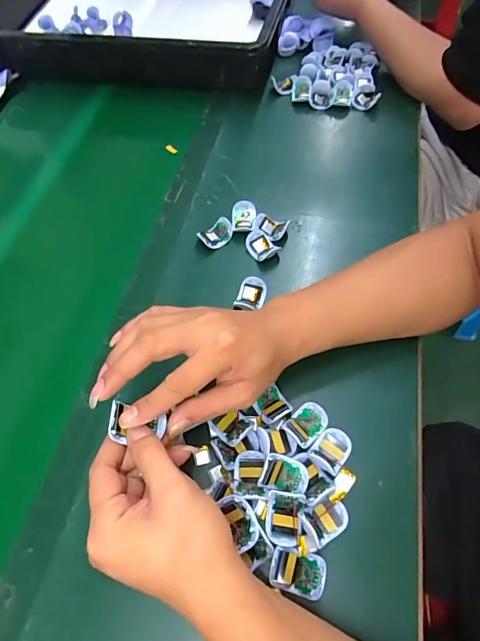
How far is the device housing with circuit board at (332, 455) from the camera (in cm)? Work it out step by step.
Endpoints: (345, 433), (320, 468)
Physical size ≈ 3.9 cm
Size in pixels = sqrt((345 - 320)^2 + (468 - 433)^2) = 43 px
Focal length ≈ 400 px
Depth = focal length * physical size / size in pixels = 400 * 3.9 / 43 = 36.3 cm
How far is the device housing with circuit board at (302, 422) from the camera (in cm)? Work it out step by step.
Endpoints: (293, 437), (323, 409)
Physical size ≈ 3.8 cm
Size in pixels = sqrt((323 - 293)^2 + (437 - 409)^2) = 41 px
Depth = focal length * physical size / size in pixels = 400 * 3.8 / 41 = 37.1 cm
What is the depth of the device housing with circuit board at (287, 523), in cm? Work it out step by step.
Endpoints: (283, 493), (283, 547)
Physical size ≈ 4.5 cm
Size in pixels = 547 - 493 = 54 px
Depth = focal length * physical size / size in pixels = 400 * 4.5 / 54 = 33.3 cm
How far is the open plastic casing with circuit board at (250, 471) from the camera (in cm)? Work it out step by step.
Endpoints: (246, 451), (246, 497)
Physical size ≈ 4.1 cm
Size in pixels = 497 - 451 = 46 px
Depth = focal length * physical size / size in pixels = 400 * 4.1 / 46 = 35.7 cm
